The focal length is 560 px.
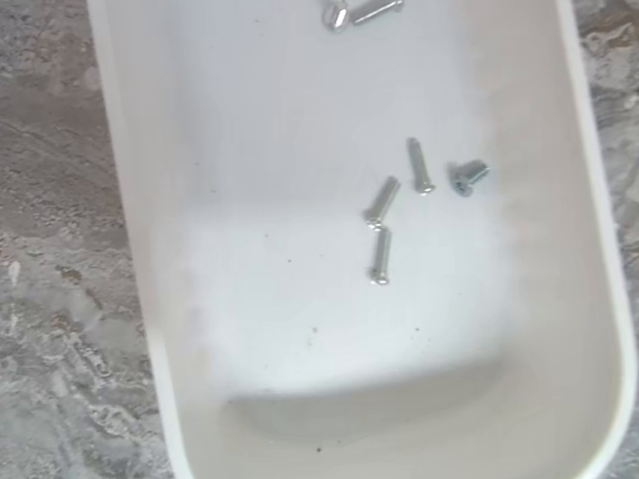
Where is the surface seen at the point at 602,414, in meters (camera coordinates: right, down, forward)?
(0.098, 0.057, 0.198)

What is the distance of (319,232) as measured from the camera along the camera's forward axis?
244 mm

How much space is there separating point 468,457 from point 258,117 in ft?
0.515

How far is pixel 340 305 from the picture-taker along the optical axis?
24.5cm

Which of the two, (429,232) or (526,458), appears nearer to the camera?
(526,458)

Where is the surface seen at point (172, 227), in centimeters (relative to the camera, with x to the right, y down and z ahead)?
(-6.3, -0.5, 23.4)

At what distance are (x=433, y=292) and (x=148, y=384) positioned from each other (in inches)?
5.10

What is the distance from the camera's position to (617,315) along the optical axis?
192 millimetres

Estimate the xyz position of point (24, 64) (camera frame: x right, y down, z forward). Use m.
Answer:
(-0.128, -0.071, 0.235)

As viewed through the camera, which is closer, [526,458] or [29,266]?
[526,458]

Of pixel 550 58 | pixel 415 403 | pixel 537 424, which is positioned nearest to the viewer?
pixel 550 58

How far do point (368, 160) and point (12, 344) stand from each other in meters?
0.170

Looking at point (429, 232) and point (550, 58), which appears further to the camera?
point (429, 232)

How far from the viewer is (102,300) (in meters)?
0.239

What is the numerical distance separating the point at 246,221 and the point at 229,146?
3.1 cm

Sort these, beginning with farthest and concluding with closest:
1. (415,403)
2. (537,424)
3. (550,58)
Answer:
(415,403) > (537,424) > (550,58)

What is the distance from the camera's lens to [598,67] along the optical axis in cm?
25.9

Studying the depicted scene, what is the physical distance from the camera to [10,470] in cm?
23.5

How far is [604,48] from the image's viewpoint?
0.259 m

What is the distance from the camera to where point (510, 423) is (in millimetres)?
238

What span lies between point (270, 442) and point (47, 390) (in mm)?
97

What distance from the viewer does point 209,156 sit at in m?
0.239

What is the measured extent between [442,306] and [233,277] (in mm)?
93
